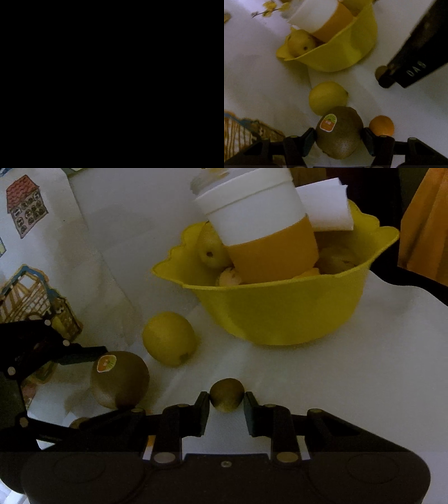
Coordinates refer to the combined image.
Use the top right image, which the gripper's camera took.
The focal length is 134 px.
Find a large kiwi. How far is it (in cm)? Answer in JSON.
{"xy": [340, 133], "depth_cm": 13.6}
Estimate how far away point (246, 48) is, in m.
0.167
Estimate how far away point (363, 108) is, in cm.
20.6
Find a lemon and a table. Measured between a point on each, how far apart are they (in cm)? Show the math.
Lemon: pixel (327, 97), depth ≈ 19.7 cm
Table: pixel (418, 117), depth ≈ 15.3 cm
Gap in the image plane ≈ 12.4 cm
Depth gap = 19.7 − 15.3 = 4.4 cm
Total distance = √(gap in the image plane² + depth gap²) = √(12.4² + 4.4²) = 13.2 cm
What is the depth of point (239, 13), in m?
0.177
